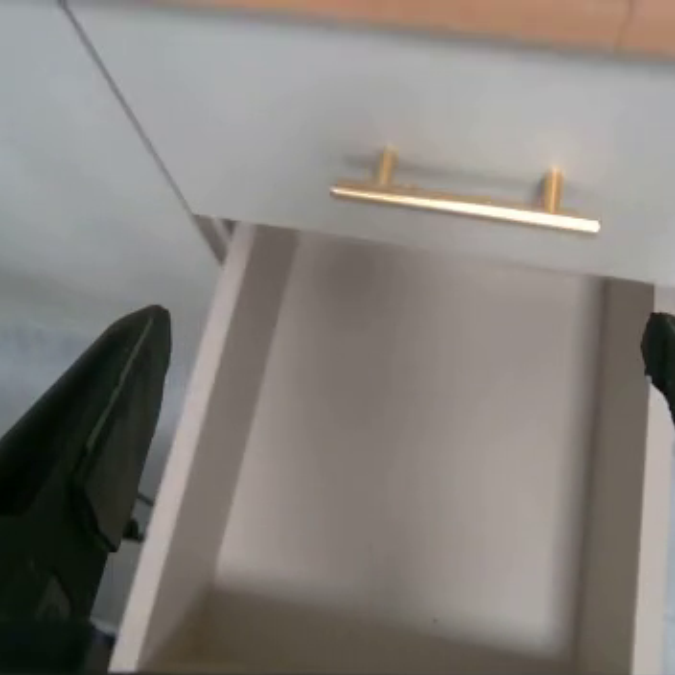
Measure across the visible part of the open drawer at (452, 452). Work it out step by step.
Actual size ≈ 34.9 cm
Edges: (173, 448), (645, 456)
Size in the image = √((645 − 173)² + (456 − 448)²) = 472 px
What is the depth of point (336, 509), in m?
0.577
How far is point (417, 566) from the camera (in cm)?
55.7
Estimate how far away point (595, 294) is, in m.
0.608
